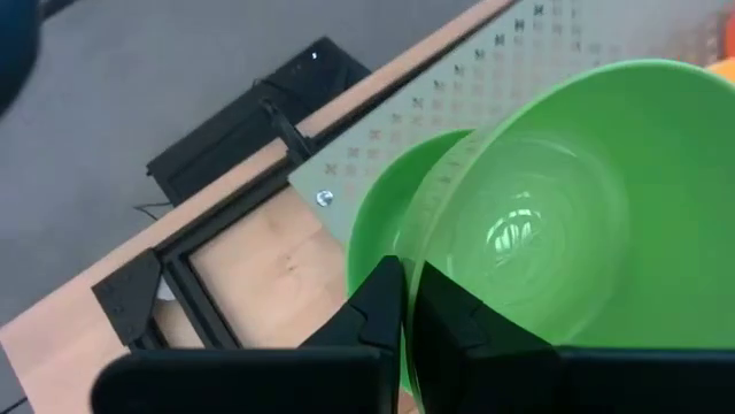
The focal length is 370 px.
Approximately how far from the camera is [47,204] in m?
1.102

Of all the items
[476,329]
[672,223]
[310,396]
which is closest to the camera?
[310,396]

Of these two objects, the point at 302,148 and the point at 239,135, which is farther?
the point at 239,135

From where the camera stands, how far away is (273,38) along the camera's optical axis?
3.798 ft

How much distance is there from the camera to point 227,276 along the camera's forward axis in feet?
1.084

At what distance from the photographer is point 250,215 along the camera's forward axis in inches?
13.33

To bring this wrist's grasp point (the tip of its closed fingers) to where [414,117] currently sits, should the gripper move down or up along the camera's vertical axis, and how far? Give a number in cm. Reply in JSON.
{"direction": "up", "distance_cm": 7.3}

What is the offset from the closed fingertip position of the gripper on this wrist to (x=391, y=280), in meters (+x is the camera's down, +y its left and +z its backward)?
(-0.003, 0.005, 0.021)

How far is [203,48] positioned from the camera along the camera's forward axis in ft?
3.817

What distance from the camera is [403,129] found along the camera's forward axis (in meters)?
0.214

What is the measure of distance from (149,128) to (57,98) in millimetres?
327

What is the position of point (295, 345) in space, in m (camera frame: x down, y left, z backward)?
(0.116, 0.064, -0.318)

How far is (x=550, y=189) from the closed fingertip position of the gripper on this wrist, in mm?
71

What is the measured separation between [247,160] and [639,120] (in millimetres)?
300

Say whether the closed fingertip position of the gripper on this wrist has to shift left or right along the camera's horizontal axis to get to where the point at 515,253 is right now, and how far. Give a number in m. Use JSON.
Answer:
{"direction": "right", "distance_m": 0.046}

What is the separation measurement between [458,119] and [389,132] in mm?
41

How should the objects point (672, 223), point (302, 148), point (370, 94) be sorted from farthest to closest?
point (370, 94), point (302, 148), point (672, 223)

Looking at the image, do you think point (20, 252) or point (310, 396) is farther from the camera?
point (20, 252)

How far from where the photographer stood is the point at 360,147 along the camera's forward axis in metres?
0.212

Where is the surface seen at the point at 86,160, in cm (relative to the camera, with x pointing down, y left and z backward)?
(-15.2, 86.2, -112.1)

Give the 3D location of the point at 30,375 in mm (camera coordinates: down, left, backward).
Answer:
(144, 296, -321)

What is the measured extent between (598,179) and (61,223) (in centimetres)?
138.2

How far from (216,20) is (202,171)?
2.468 feet

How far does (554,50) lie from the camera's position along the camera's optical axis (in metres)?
0.224

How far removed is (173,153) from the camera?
69.9 cm

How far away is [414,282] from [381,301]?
0.049ft
